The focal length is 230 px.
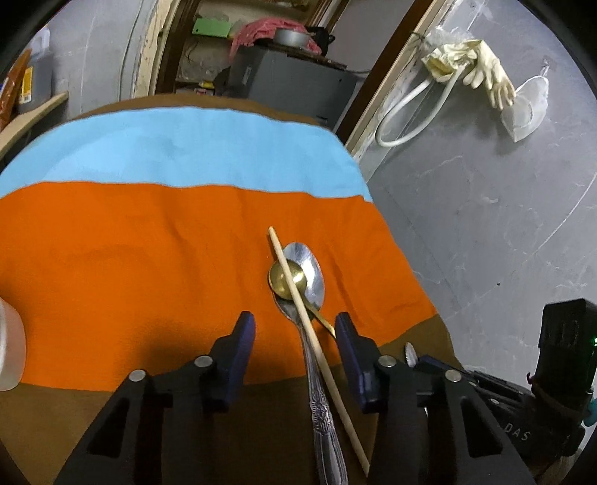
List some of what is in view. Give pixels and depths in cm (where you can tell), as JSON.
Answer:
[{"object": "silver spoon", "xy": [310, 277], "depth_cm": 15.6}, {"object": "small gold spoon", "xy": [286, 280], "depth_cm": 14.8}, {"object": "wooden chopstick", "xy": [299, 299], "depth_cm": 14.0}, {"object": "striped cloth", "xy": [149, 261], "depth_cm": 12.0}, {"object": "clear cup", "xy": [9, 343]}]

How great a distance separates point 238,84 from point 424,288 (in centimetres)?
119.2

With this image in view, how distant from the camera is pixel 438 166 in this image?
1.896 feet

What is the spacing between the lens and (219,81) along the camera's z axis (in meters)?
1.066

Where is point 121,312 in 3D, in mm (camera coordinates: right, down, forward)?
(-94, 29, 96)

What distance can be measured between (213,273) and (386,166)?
2.729 feet

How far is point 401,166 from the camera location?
710mm

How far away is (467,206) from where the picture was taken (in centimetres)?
50.8

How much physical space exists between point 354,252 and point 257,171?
120mm

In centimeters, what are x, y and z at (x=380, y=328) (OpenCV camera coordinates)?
(6.6, 5.3, 16.5)

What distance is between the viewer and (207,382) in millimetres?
70

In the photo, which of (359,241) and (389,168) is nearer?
(359,241)

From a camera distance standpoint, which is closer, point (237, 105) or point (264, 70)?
point (237, 105)

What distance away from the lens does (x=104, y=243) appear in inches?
4.34

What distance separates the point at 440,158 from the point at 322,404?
0.750 m

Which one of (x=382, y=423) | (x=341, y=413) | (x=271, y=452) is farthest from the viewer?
(x=341, y=413)

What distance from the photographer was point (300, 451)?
8.8 cm

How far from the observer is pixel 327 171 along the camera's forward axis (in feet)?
0.859
